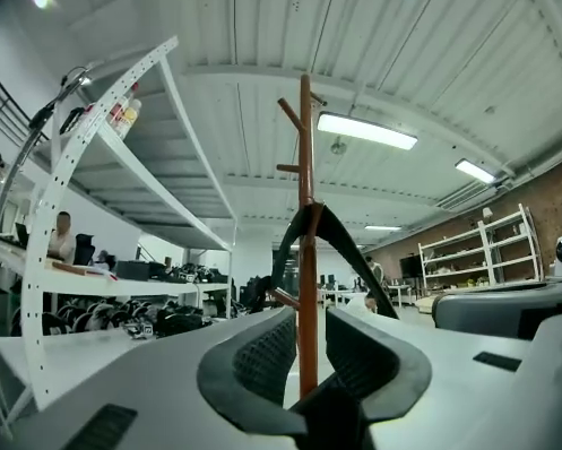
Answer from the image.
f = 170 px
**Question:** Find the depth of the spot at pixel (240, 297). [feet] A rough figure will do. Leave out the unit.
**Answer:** 16

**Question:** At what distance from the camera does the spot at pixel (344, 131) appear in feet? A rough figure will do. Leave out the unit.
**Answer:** 5

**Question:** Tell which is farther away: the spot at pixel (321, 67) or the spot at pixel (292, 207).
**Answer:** spot at pixel (292, 207)

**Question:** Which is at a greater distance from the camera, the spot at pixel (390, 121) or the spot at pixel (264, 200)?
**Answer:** spot at pixel (264, 200)

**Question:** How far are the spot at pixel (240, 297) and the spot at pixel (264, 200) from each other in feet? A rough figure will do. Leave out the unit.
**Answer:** 10

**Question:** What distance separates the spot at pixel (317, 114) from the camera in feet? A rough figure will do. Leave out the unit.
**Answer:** 6

